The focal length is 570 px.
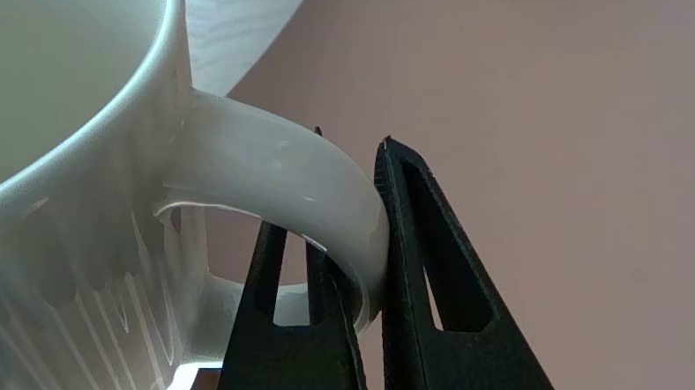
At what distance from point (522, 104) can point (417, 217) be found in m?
0.381

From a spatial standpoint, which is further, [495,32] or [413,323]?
[495,32]

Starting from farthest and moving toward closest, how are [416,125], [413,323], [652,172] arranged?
[416,125] > [652,172] > [413,323]

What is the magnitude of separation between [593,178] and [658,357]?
15.2 cm

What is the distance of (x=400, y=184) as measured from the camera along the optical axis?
10.6cm

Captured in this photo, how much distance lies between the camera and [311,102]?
559 mm

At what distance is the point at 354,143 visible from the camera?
54.8cm

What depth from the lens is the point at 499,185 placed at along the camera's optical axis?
0.486 m

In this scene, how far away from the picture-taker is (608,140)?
0.431m

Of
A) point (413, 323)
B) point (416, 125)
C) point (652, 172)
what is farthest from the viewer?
point (416, 125)

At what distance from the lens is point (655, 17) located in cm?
39.2

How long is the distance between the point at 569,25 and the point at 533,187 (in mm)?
129

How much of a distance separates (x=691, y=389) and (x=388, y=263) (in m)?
0.463

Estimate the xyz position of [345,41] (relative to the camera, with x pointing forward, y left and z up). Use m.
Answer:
(0.521, 0.004, 0.143)

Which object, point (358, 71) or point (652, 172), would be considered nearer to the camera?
point (652, 172)

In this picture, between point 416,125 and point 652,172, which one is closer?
point 652,172

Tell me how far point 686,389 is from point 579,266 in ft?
0.396

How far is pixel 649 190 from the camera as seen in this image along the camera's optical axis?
426mm

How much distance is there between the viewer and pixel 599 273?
46.4 centimetres

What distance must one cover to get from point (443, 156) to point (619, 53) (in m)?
0.160

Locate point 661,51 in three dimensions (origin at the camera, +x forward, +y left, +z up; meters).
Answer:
(0.396, -0.214, 0.099)

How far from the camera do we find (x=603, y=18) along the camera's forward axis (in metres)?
0.408

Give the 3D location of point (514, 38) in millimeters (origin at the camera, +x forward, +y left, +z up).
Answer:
(443, -129, 122)
